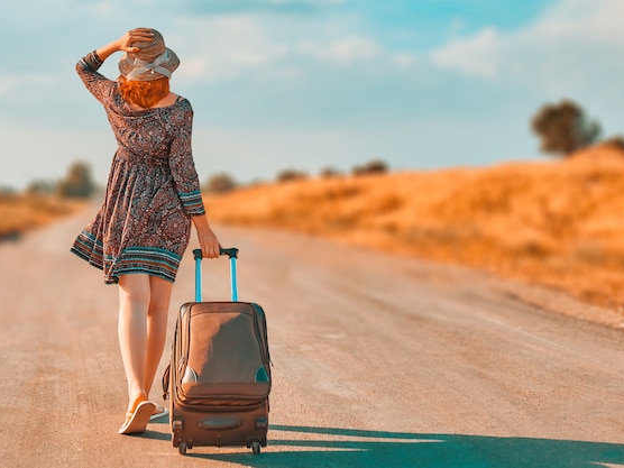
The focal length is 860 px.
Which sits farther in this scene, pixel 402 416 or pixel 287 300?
pixel 287 300

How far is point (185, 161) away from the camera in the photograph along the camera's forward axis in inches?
176

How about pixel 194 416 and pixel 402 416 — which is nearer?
pixel 194 416

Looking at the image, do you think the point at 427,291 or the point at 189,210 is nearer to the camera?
the point at 189,210

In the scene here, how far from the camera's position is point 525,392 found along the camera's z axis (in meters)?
5.62

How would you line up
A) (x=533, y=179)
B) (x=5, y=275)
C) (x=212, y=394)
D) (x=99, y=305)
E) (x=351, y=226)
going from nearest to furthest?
1. (x=212, y=394)
2. (x=99, y=305)
3. (x=5, y=275)
4. (x=351, y=226)
5. (x=533, y=179)

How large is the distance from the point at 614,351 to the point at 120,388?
400 centimetres

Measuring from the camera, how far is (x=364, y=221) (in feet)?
148

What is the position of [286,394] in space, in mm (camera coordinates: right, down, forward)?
(-165, 1050, 5604)

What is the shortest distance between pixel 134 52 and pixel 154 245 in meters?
1.01

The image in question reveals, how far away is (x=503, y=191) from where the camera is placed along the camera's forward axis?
165ft

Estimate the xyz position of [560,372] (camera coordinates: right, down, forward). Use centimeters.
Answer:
(181, 100, 624)

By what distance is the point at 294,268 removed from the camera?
1623 centimetres

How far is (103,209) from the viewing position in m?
4.65

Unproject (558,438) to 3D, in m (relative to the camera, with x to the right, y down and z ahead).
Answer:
(1.31, 1.09, 4.57)

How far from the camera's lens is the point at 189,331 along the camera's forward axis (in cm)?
420

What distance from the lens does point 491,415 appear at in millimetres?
5041

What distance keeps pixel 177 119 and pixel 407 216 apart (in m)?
46.4

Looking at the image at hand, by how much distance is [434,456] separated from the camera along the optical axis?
4.29 metres

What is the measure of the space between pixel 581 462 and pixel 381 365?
248 cm

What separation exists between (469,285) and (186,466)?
961cm

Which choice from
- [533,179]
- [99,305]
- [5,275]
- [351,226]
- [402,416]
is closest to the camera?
[402,416]

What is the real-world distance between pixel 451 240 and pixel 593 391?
20.3 metres
